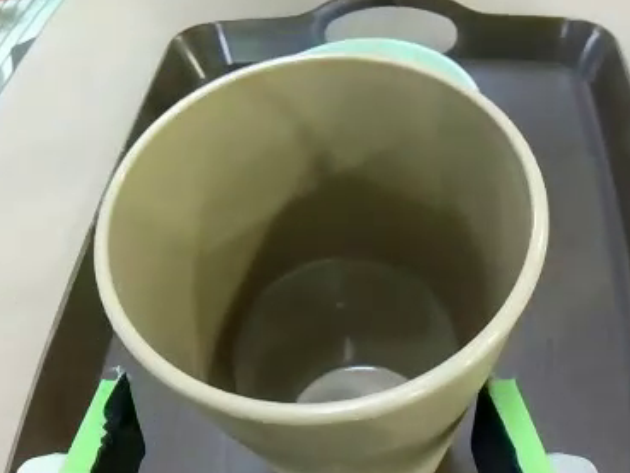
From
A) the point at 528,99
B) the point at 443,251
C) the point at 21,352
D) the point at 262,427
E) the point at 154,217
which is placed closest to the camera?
the point at 262,427

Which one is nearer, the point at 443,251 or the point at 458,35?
the point at 443,251

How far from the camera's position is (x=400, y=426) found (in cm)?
9.5

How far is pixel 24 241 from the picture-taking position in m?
0.338

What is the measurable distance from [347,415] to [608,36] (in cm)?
33.2

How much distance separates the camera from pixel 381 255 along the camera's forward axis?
0.529 ft

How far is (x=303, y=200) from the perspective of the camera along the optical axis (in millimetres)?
150

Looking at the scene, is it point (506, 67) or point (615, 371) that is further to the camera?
point (506, 67)

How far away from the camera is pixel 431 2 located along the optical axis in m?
0.366

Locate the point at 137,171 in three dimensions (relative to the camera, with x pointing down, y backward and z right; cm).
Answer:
(-1.3, -11.7, -3.5)

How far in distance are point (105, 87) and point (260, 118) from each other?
320 millimetres

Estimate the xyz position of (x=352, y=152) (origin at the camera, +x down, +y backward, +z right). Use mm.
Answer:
(-19, -140, 9)

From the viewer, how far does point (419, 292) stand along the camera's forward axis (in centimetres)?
16.1

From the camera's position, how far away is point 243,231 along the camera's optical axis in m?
0.148

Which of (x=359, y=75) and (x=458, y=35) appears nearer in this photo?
(x=359, y=75)

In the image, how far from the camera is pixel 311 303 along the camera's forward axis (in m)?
0.171

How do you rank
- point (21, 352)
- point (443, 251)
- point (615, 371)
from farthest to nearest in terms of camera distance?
point (21, 352) → point (615, 371) → point (443, 251)

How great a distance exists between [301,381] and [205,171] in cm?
7.9

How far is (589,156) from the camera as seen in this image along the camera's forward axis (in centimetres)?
31.3

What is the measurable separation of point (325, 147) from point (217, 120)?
0.085ft

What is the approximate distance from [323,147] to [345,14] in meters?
0.272

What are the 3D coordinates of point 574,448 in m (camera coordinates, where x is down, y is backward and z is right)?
(0.086, -0.227, 0.105)
